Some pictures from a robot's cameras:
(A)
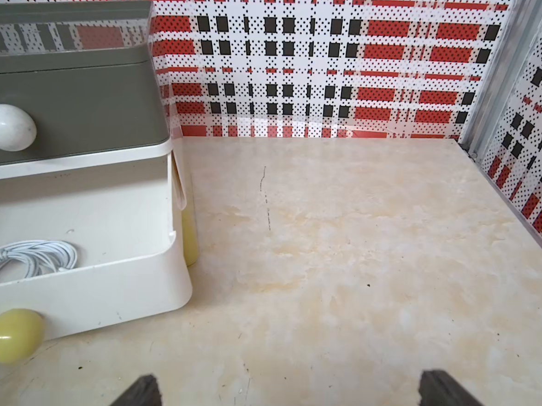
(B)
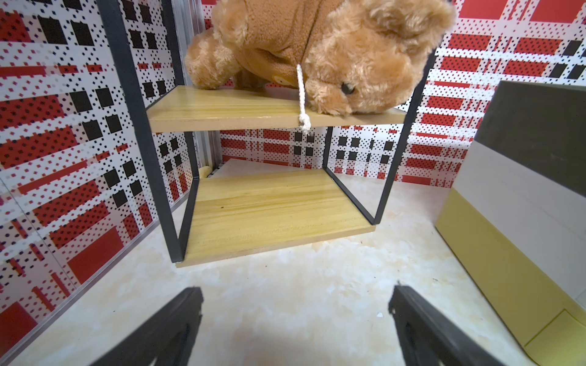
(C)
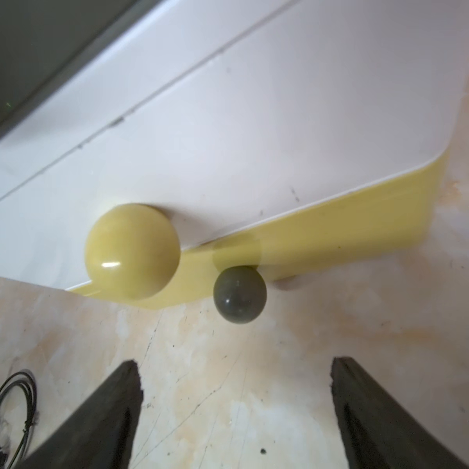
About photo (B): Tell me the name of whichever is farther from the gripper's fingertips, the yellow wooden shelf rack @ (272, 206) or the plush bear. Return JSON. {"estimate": "yellow wooden shelf rack"}
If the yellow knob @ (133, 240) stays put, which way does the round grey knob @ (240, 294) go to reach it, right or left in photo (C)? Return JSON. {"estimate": "left"}
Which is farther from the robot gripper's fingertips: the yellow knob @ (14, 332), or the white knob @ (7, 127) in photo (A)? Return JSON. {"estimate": "white knob"}
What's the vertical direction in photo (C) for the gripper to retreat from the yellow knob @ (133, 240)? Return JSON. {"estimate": "down"}
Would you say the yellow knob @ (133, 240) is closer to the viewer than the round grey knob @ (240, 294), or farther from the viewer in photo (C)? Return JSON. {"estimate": "closer"}
